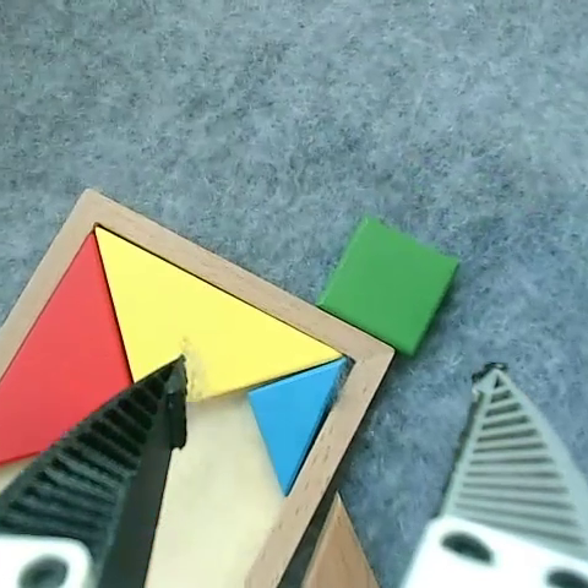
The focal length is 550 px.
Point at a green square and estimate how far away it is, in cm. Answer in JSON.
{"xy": [388, 286], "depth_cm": 18.4}
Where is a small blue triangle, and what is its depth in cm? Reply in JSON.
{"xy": [297, 410], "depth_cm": 17.9}
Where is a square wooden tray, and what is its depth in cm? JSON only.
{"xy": [241, 273], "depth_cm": 19.2}
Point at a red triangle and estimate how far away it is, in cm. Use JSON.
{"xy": [52, 381], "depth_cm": 18.8}
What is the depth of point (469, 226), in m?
0.19
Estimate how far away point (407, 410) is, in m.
0.18
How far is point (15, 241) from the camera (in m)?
0.21
